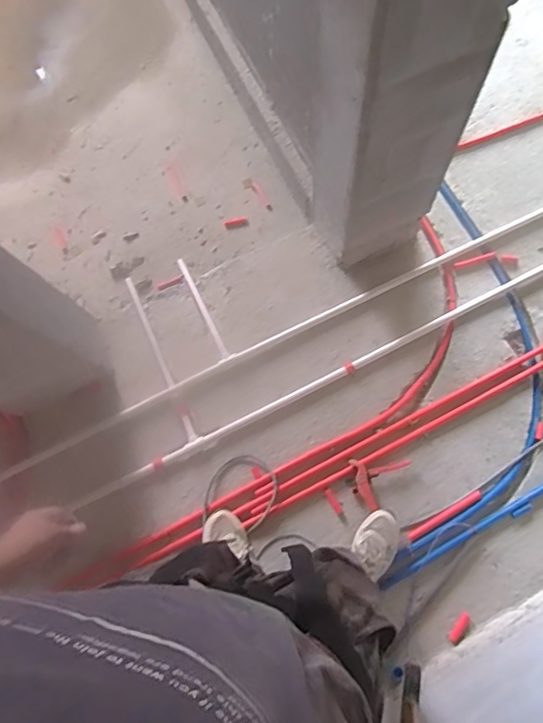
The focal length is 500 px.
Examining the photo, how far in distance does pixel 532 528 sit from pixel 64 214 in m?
2.069

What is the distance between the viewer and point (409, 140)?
1061mm

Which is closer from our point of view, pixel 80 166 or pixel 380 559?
pixel 380 559

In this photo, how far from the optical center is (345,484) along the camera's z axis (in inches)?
58.89

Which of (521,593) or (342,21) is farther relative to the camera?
(521,593)

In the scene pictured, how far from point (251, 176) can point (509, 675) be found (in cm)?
185.0

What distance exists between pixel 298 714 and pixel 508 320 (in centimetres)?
144.5

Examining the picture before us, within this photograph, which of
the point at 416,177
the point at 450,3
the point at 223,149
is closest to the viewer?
the point at 450,3

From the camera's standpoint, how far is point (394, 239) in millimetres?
1588

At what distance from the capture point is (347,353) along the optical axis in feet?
5.192

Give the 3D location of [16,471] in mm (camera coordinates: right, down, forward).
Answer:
(-739, 305, 1654)

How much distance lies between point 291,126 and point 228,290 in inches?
26.84

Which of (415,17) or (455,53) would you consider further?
(455,53)

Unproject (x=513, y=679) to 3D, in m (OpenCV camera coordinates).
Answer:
(0.489, 0.627, 1.055)

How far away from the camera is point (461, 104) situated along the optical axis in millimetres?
993

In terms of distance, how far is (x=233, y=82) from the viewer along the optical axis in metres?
2.075

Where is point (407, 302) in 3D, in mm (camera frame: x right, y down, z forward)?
(442, -195, 1585)

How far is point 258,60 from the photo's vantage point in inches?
67.14

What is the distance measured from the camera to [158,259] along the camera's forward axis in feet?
6.831

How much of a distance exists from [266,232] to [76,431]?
3.246 ft

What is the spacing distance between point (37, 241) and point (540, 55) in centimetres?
217.3

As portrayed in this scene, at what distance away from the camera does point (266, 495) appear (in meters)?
1.508

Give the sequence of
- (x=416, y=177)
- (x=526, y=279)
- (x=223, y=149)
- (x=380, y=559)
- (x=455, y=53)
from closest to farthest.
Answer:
(x=455, y=53) < (x=416, y=177) < (x=380, y=559) < (x=526, y=279) < (x=223, y=149)
